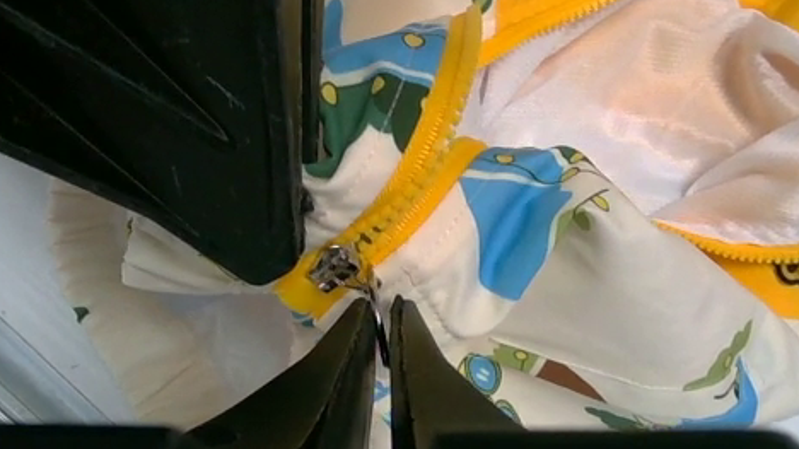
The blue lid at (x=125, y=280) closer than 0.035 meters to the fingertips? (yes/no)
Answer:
I can't find the blue lid in this picture.
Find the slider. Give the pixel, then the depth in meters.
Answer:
(x=335, y=268), 0.14 meters
